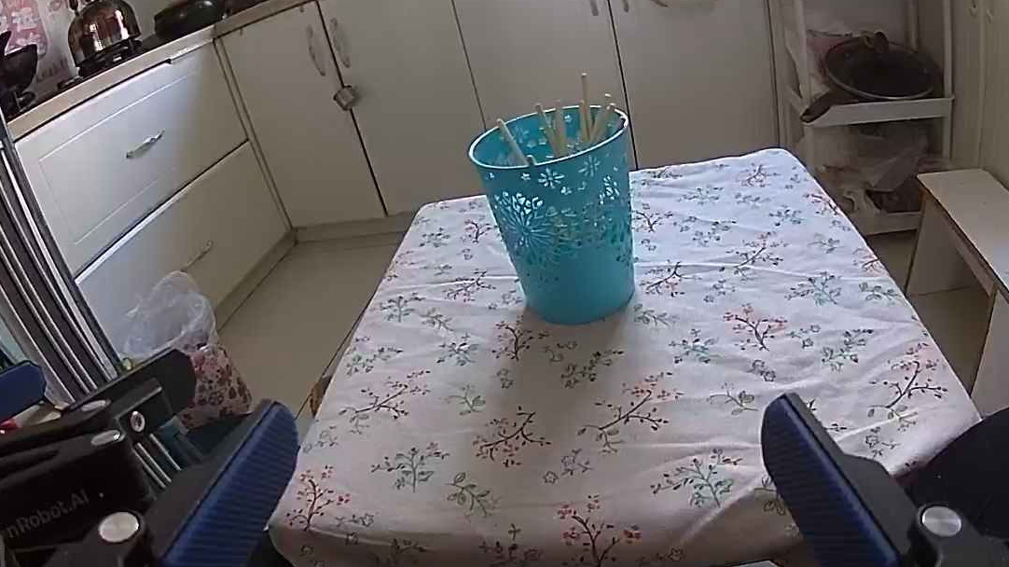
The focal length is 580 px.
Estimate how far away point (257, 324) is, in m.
1.43
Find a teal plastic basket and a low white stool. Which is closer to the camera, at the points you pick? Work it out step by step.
Teal plastic basket: at (559, 212), depth: about 43.5 cm
Low white stool: at (978, 232), depth: about 69.2 cm
Comparison: 43.5 < 69.2
Closer: teal plastic basket
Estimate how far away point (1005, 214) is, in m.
0.70
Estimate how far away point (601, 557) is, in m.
0.30
